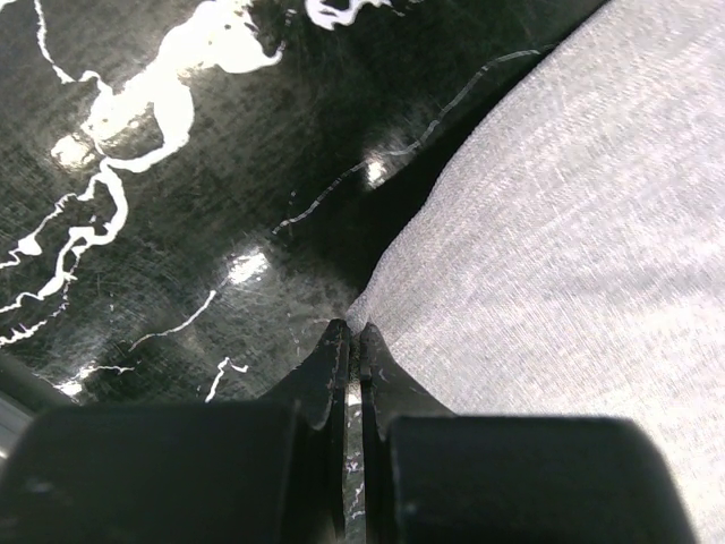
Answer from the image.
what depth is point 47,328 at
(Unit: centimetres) Close to 16 centimetres.
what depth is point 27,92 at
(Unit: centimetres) Close to 13 centimetres.
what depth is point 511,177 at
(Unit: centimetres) Close to 16 centimetres.
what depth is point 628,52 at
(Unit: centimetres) Close to 15 centimetres.
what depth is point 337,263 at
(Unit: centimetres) Close to 17 centimetres.
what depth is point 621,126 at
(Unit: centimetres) Close to 16 centimetres.
